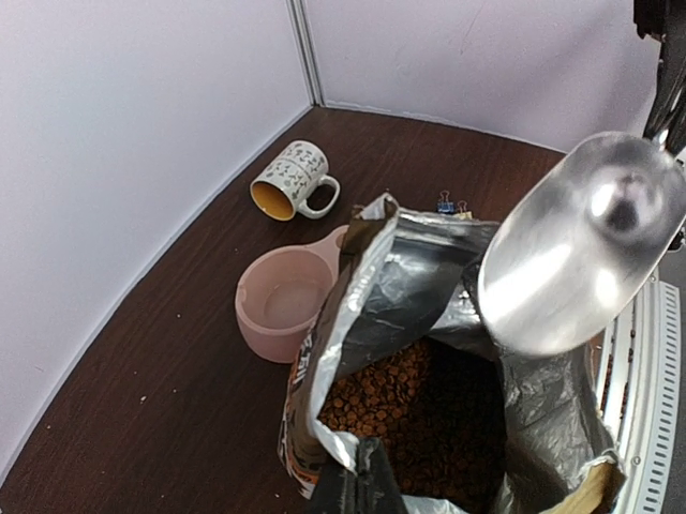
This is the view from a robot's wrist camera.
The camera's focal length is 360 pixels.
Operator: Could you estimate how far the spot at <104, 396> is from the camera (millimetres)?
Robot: Depth: 433 mm.
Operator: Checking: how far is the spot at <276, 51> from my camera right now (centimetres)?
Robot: 71.4 cm from the camera.
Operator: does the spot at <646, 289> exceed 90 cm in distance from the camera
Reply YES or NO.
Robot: NO
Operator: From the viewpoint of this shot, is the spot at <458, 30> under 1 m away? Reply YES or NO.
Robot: YES
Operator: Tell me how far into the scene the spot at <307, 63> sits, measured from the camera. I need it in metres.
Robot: About 0.807 m from the camera.
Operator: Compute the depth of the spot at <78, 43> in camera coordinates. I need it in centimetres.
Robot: Maybe 35.3 cm.
